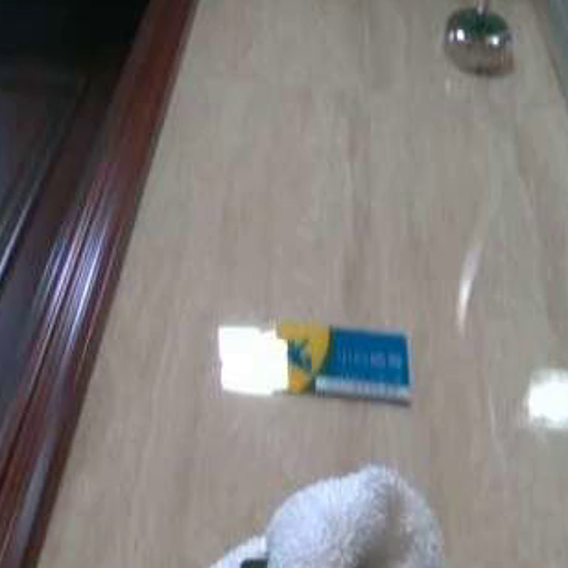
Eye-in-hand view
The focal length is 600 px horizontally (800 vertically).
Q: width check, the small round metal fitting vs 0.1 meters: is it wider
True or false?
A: false
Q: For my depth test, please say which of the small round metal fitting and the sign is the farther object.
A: The small round metal fitting is more distant.
